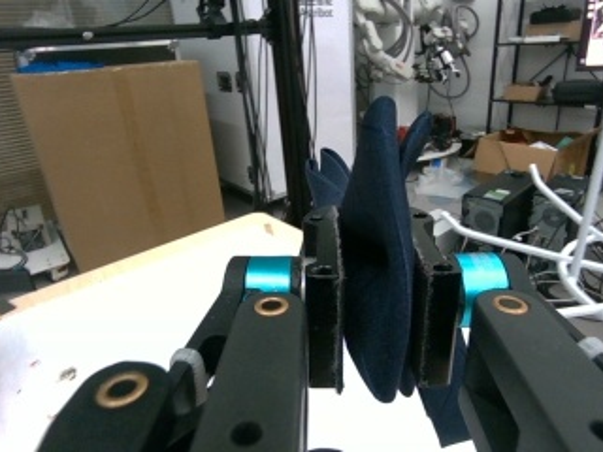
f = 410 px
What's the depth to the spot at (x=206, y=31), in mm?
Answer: About 1242 millimetres.
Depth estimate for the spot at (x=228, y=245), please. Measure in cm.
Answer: About 68.9 centimetres.
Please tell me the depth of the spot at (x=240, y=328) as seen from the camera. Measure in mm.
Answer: About 64 millimetres.
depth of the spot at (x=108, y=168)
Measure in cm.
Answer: About 182.7 centimetres.
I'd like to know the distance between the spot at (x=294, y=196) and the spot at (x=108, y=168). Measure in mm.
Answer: About 870 millimetres.
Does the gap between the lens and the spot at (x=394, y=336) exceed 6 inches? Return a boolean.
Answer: False
